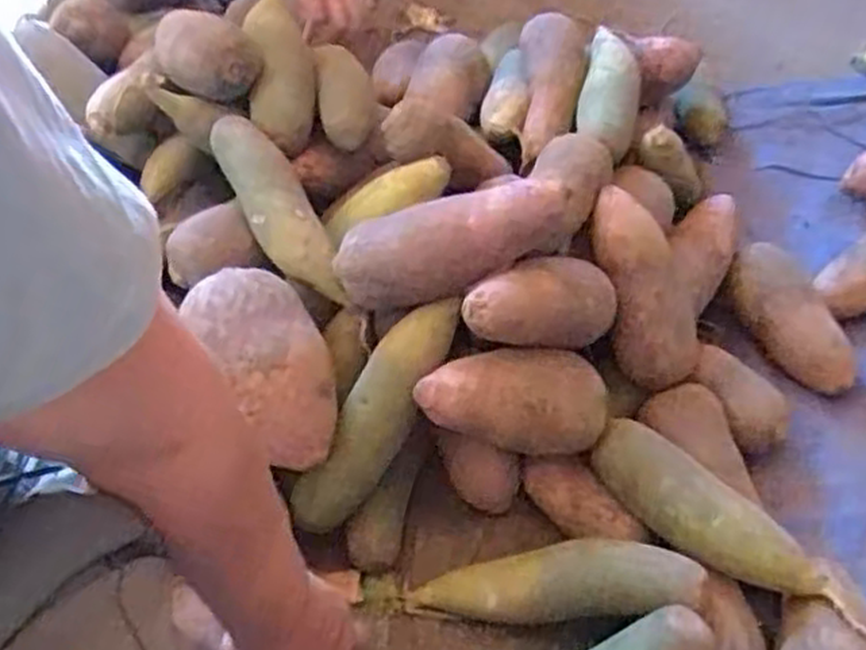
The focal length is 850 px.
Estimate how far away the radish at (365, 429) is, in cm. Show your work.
Edges: (446, 298), (312, 533)
True size: about 20.7 cm
Size in the image = sqrt((446 - 312)^2 + (533 - 298)^2) = 271 px
Depth = focal length * true size / size in the image = 850 * 20.7 / 271 = 64.9 cm
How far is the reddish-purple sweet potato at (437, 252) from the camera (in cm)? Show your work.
Edges: (333, 269), (567, 208)
True size: about 18.3 cm
Size in the image = sqrt((567 - 333)^2 + (269 - 208)^2) = 242 px
Depth = focal length * true size / size in the image = 850 * 18.3 / 242 = 64.3 cm
